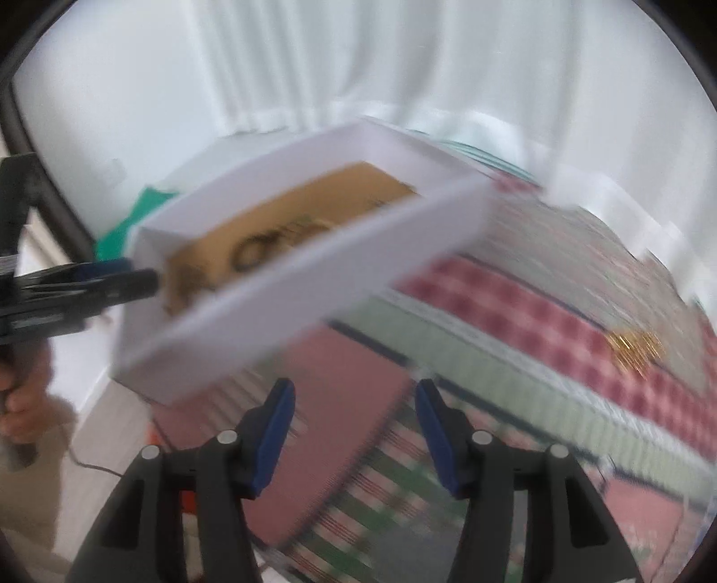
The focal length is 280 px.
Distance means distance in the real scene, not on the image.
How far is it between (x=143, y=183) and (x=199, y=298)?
77.5 cm

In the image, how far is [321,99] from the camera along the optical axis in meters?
0.567

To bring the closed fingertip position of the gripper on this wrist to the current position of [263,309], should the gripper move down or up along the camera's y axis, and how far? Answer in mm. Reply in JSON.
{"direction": "up", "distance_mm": 37}

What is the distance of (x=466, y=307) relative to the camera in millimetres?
288

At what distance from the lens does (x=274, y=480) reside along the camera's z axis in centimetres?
21.1

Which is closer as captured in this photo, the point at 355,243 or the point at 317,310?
the point at 355,243

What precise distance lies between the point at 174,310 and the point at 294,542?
34.2cm

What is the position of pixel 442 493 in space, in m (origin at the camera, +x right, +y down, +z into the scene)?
(0.076, 0.157, 0.190)

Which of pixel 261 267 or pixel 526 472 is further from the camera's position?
pixel 261 267

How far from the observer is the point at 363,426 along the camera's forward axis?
0.235 m

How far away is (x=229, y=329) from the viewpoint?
0.234m

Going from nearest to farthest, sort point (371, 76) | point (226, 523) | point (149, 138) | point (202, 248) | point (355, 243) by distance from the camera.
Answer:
point (226, 523) → point (355, 243) → point (202, 248) → point (371, 76) → point (149, 138)

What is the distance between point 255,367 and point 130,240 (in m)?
0.301

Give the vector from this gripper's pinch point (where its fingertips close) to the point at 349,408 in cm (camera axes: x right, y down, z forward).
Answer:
(-0.5, 5.6, 11.7)

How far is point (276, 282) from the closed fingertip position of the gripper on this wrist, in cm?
13.1

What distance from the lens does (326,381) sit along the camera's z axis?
264 mm

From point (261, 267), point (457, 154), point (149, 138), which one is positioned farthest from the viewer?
point (149, 138)

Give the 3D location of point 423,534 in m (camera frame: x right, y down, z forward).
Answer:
(0.059, 0.189, 0.169)

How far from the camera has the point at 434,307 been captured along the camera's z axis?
294mm

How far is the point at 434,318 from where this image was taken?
0.287 meters

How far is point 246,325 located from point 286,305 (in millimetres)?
42

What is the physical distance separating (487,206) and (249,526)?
1.441 feet

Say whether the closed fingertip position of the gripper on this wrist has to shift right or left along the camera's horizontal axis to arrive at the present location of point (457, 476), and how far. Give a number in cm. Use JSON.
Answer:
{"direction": "right", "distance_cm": 2.8}

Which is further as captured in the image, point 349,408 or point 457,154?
point 457,154

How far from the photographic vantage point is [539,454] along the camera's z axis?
0.065 meters

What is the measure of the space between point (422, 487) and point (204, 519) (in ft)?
0.678

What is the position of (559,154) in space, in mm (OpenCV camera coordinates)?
(325, -244, 293)
